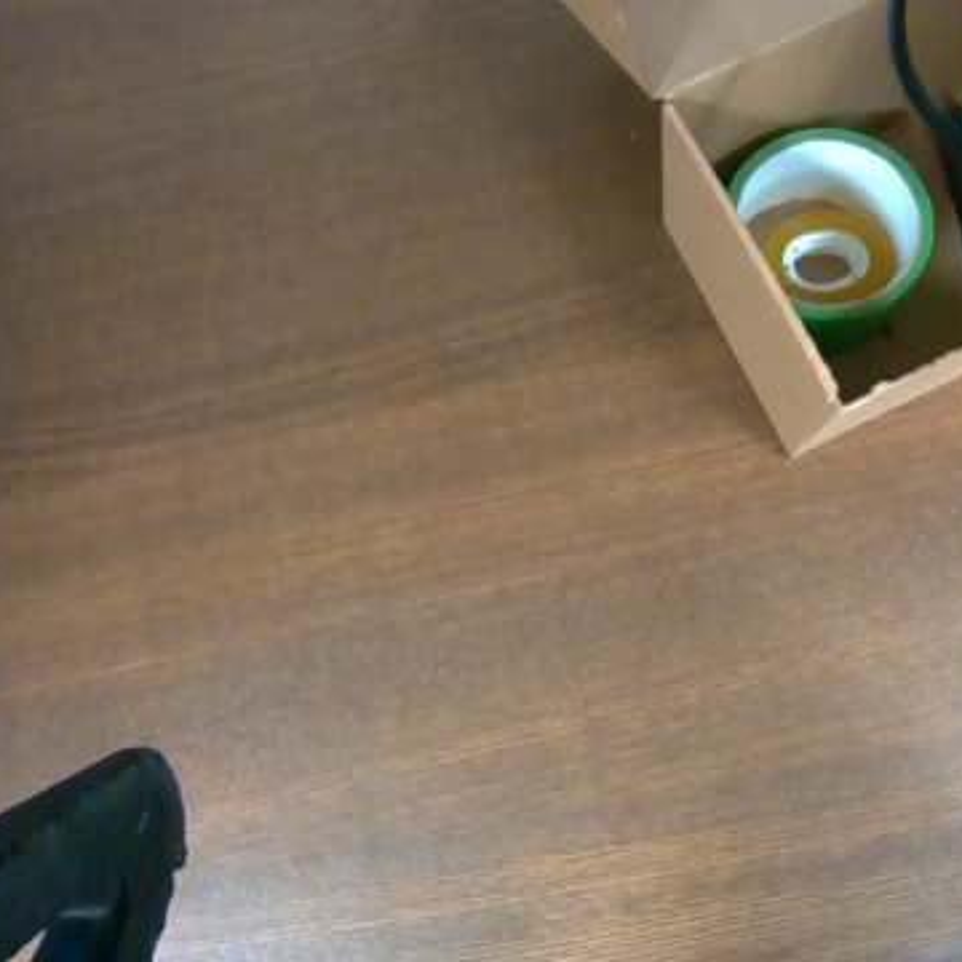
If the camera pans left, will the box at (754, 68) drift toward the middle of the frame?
no
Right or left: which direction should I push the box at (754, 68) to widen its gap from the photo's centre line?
right
